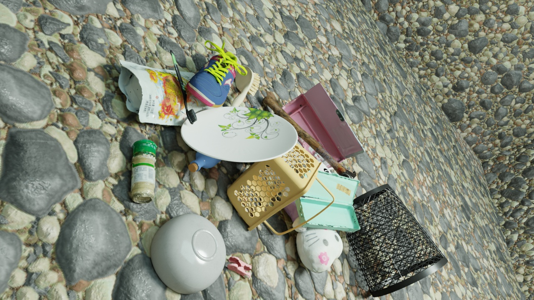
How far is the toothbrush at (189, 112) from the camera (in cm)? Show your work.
Edges: (169, 50), (193, 123)
True span across the view ≈ 15.7 cm
Span in the image = √((193 − 169)² + (123 − 50)²) = 77 px
Focal length ≈ 380 px
Depth = focal length × true span ÷ span in the image = 380 × 15.7 ÷ 77 = 77.5 cm
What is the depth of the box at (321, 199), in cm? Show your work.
Edges: (295, 202), (353, 202)
True span across the view ≈ 13.6 cm
Span in the image = 353 − 295 = 58 px
Depth = focal length × true span ÷ span in the image = 380 × 13.6 ÷ 58 = 89.1 cm
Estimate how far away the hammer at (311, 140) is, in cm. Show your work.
Edges: (264, 97), (351, 178)
True span across the view ≈ 32.4 cm
Span in the image = √((351 − 264)² + (178 − 97)²) = 119 px
Depth = focal length × true span ÷ span in the image = 380 × 32.4 ÷ 119 = 103.5 cm
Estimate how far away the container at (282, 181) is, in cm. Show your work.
Edges: (234, 207), (316, 159)
True span across the view ≈ 20.1 cm
Span in the image = √((316 − 234)² + (207 − 159)²) = 95 px
Depth = focal length × true span ÷ span in the image = 380 × 20.1 ÷ 95 = 80.4 cm
